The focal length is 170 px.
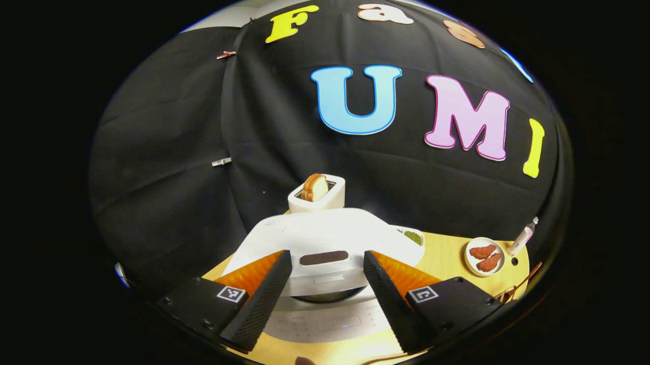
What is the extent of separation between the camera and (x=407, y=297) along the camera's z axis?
64mm

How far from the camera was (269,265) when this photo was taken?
0.389ft

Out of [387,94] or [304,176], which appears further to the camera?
[304,176]

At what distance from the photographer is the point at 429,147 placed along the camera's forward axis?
0.456m

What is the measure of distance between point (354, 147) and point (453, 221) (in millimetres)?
543

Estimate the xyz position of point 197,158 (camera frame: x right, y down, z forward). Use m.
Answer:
(-0.624, -0.148, 0.596)

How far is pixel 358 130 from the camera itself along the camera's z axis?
0.525 meters

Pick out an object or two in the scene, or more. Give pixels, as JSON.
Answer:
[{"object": "toaster", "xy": [330, 198]}]

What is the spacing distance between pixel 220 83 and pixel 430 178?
1.113 metres

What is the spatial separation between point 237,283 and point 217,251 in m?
0.944

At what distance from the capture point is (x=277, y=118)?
1.998ft

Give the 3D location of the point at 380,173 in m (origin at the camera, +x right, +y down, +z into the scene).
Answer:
(0.196, -0.050, 0.567)

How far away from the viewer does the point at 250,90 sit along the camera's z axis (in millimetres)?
581

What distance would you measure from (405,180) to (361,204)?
211mm

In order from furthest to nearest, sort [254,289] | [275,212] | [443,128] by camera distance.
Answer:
[275,212], [443,128], [254,289]

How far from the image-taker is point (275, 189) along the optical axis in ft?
2.574

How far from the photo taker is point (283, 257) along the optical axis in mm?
135

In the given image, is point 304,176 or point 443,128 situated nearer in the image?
point 443,128
